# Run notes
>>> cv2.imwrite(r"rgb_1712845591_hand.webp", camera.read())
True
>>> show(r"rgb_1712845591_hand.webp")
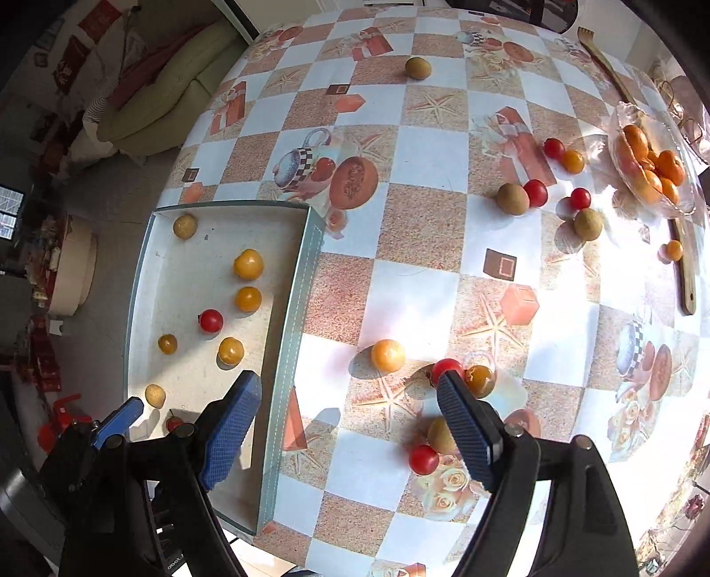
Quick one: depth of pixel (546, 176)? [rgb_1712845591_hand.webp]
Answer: 0.167 meters
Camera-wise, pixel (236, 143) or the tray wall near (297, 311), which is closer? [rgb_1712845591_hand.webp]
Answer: The tray wall near (297, 311)
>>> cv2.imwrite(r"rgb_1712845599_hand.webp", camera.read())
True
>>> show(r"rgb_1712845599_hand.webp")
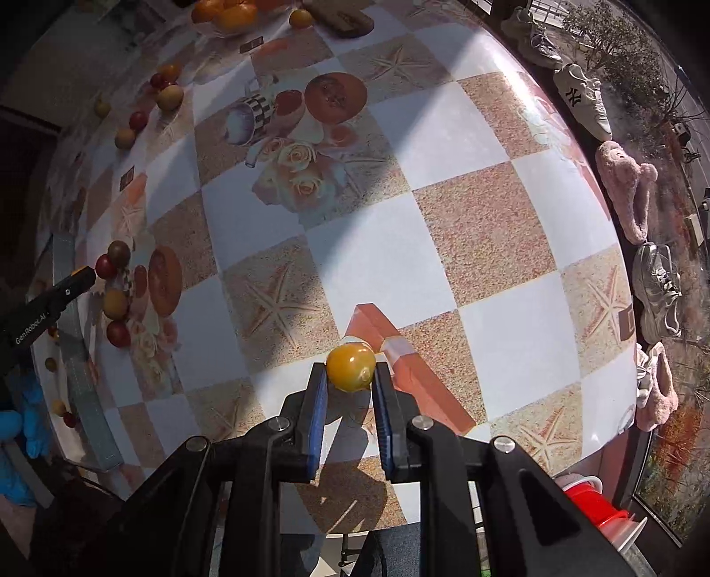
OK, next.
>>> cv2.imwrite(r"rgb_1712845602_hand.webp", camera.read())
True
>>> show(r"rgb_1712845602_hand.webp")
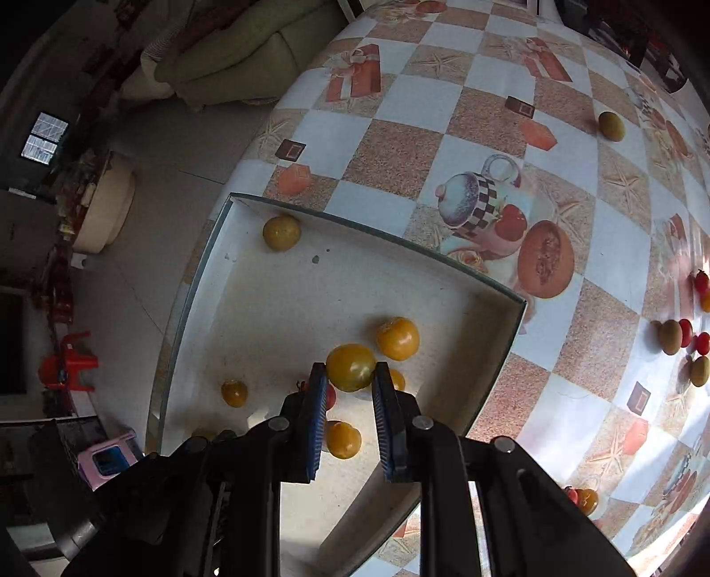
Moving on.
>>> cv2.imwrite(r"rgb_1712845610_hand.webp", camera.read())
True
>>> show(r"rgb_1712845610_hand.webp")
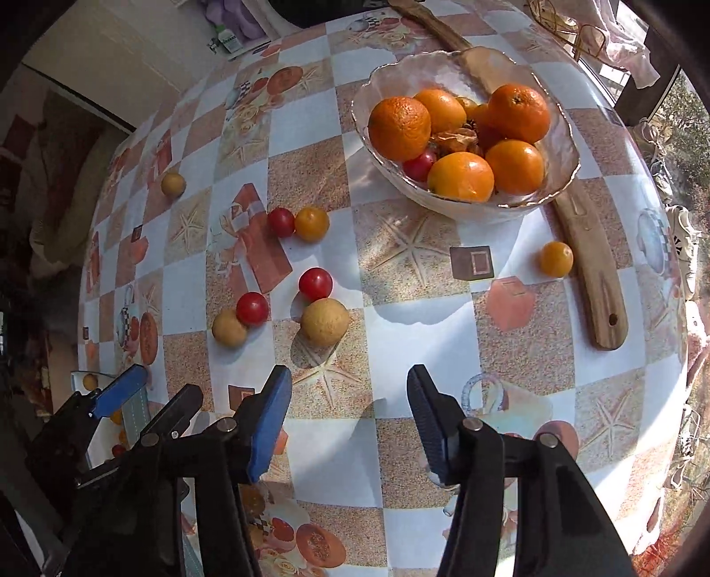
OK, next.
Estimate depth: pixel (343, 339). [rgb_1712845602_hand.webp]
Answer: 0.176 meters
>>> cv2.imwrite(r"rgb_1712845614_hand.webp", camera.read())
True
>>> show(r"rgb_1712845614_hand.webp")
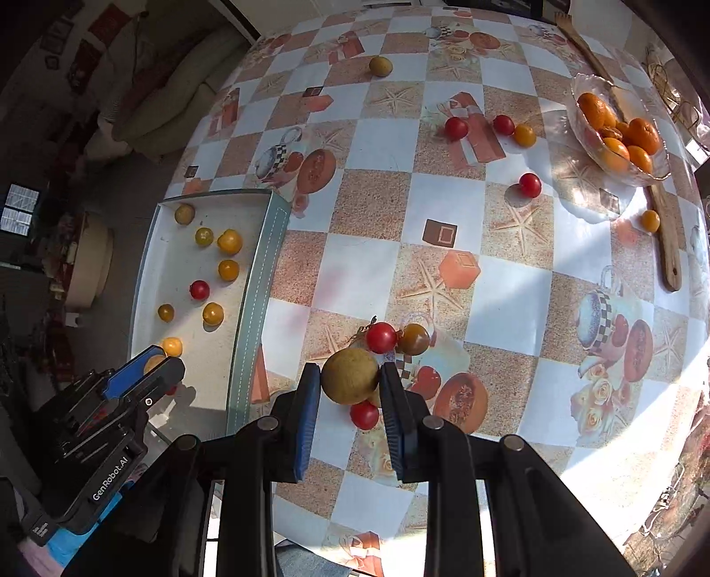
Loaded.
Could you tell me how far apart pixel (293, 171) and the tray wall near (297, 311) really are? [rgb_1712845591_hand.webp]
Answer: 0.137 meters
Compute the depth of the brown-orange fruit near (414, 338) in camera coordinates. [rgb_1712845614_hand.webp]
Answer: 0.181 meters
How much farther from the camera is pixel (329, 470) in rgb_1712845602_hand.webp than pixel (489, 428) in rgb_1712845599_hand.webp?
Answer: 0.044 meters
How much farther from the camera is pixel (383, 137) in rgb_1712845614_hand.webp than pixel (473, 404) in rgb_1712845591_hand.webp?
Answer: 0.140 meters
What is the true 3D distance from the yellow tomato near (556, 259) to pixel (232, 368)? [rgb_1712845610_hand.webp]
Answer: 0.221 meters
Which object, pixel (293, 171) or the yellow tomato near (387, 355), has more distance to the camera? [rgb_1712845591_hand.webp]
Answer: Pixel (293, 171)
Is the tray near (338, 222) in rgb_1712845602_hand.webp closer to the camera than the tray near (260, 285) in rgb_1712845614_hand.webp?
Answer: Yes
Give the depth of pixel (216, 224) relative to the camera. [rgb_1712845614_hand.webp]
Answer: 0.279 meters
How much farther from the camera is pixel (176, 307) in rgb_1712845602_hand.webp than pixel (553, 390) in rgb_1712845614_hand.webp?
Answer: 0.083 meters
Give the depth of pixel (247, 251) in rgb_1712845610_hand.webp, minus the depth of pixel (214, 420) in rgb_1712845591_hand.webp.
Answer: 0.111 meters
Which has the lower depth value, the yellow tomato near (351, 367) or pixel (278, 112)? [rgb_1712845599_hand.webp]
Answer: The yellow tomato near (351, 367)
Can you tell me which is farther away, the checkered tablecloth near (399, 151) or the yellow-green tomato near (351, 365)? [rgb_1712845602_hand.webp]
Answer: The checkered tablecloth
